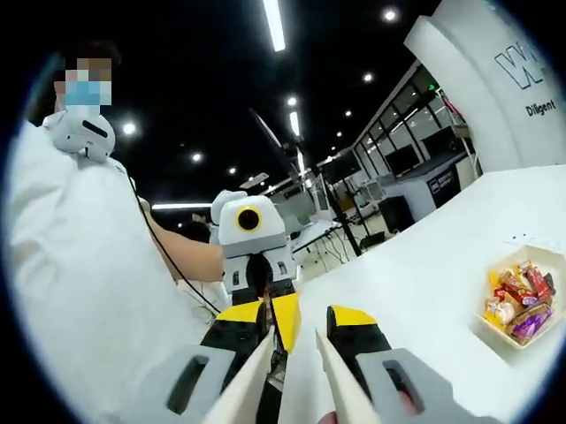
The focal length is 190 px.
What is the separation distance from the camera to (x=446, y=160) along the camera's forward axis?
171.2 cm

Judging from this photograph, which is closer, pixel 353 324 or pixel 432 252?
pixel 353 324

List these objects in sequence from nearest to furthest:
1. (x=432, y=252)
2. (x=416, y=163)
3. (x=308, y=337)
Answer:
(x=308, y=337) < (x=432, y=252) < (x=416, y=163)

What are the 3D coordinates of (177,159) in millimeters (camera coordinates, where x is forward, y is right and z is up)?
(2949, -2242, 1166)

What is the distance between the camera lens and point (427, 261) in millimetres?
394

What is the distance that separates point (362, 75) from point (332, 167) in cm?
213.1

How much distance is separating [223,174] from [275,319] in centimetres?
469.2

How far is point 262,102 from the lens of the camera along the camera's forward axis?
2.685 metres

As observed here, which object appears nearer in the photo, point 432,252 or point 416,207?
point 432,252

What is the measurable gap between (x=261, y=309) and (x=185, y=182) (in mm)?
4534

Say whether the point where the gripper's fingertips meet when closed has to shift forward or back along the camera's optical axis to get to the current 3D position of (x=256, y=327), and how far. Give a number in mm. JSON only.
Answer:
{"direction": "back", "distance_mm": 54}

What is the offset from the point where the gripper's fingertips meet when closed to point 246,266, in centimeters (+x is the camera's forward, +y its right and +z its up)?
(6.2, -6.2, 0.6)

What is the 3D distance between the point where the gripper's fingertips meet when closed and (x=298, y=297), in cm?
52.9

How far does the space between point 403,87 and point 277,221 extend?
4.620 meters

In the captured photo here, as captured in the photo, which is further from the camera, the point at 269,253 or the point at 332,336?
the point at 269,253

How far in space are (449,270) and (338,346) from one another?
0.410 meters

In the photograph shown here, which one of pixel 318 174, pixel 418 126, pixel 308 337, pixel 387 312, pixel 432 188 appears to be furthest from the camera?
pixel 418 126

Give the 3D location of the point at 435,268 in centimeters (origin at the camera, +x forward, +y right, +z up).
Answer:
(34.2, 33.9, -11.8)

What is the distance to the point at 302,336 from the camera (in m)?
0.382

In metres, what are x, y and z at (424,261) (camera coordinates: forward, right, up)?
(0.401, 0.349, -0.110)

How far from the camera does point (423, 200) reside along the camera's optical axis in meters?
1.934

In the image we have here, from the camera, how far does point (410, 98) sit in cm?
284.0

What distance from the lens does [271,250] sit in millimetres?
208

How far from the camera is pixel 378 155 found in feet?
16.435

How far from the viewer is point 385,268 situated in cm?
49.4

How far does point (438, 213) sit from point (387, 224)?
2.198m

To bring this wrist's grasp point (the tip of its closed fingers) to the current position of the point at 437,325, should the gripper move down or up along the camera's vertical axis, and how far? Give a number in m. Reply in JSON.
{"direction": "down", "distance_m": 0.120}
